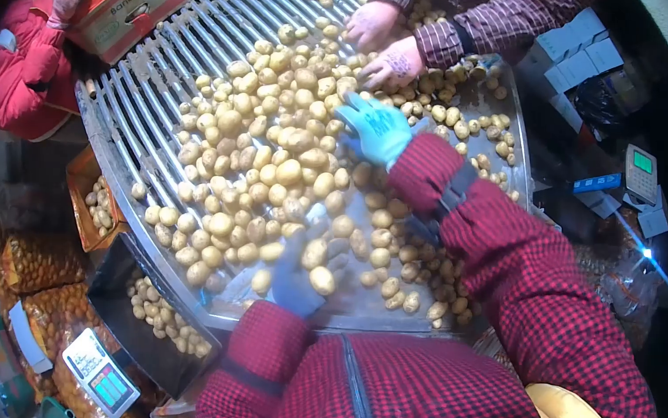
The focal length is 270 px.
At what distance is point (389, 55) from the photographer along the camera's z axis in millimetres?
455

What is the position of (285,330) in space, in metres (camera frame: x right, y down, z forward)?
(-0.069, 0.164, 0.336)

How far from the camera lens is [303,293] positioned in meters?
0.38

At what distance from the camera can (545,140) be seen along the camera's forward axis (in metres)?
1.34

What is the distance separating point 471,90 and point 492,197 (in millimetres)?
451

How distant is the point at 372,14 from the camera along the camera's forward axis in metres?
0.45

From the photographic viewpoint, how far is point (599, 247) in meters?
1.05

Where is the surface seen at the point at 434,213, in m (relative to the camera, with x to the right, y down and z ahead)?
(0.131, 0.005, 0.335)

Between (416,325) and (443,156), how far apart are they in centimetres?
35.0

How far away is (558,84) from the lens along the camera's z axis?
134.7 cm

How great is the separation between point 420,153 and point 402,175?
38 mm

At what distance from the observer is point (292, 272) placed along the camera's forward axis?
1.256ft

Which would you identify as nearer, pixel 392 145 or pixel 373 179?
pixel 392 145

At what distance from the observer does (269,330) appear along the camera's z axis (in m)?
0.33

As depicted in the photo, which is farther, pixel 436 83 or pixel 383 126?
pixel 436 83

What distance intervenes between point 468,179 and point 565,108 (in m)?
1.85

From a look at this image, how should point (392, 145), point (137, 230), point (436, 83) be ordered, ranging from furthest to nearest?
1. point (436, 83)
2. point (137, 230)
3. point (392, 145)

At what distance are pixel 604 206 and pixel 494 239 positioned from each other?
1.83m

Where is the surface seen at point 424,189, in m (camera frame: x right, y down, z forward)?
(0.112, -0.025, 0.321)

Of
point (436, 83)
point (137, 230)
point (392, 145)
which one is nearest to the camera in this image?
point (392, 145)

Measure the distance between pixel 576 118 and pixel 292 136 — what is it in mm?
1939

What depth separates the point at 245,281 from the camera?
490mm
